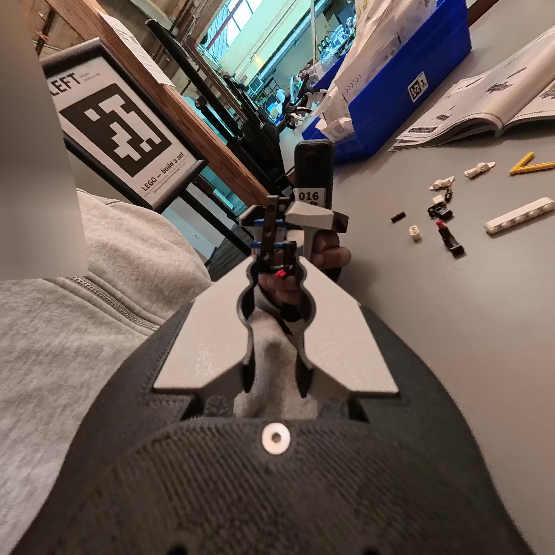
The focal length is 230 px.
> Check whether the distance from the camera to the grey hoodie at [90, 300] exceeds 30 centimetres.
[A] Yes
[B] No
[B]
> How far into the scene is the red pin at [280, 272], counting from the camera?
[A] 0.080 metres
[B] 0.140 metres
[B]
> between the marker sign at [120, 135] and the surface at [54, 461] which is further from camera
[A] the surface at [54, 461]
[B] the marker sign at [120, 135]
[B]
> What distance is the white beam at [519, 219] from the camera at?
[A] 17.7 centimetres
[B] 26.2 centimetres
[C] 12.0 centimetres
[A]
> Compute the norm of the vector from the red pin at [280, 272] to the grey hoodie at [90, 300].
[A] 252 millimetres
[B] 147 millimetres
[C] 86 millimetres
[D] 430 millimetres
[B]
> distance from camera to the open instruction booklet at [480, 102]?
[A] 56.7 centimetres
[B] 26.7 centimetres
[B]
